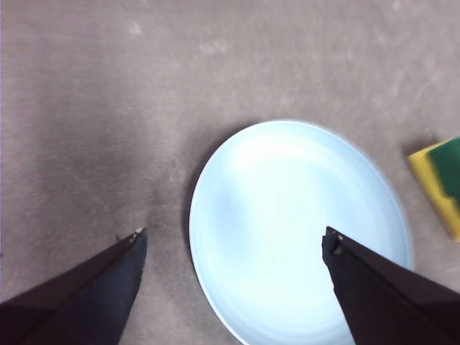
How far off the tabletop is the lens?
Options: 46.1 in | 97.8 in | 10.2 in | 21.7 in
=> 10.2 in
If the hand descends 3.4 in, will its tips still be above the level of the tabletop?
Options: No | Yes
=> Yes
